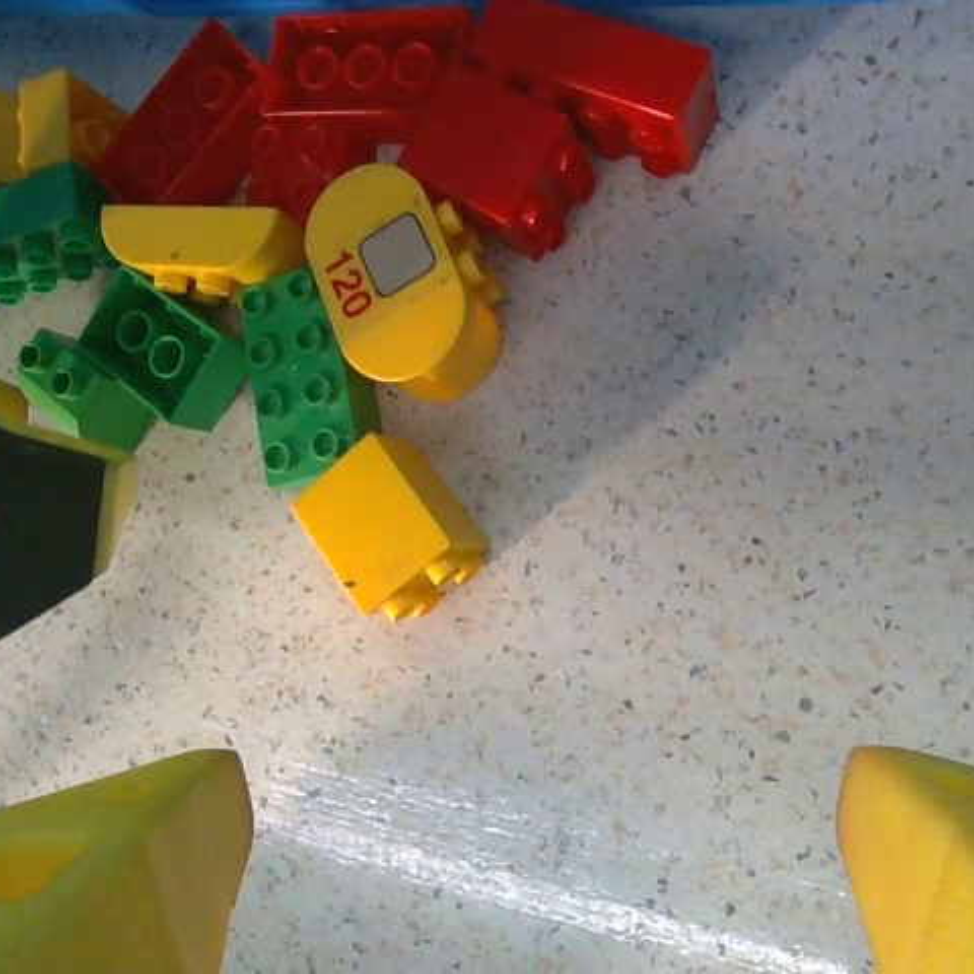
(1) Pushing a blind up over this picture from the bottom, which disappears first: the yellow brick at (70, 120) or the yellow block at (380, 516)?
Solution: The yellow block.
(2) If the box drawn around the red lego at (638, 90) is expanded until it covers the yellow block at (380, 516) too, which vertical edge of the box stays where it was, the right or left one?
Solution: Right.
(3) Say someone nudges the yellow brick at (70, 120) straight away from the middle of the picture. Would it slide right or left?
Solution: Left.
(4) Should an alarm that triggers when the yellow block at (380, 516) is right of the gripper in the camera view stay silent?
Solution: Yes.
(5) Placing cropped thumbnails of the yellow brick at (70, 120) and the red lego at (638, 90) side by side in their original left-to-right order, which would be at the left end, the yellow brick at (70, 120) or the red lego at (638, 90)?
Solution: The yellow brick.
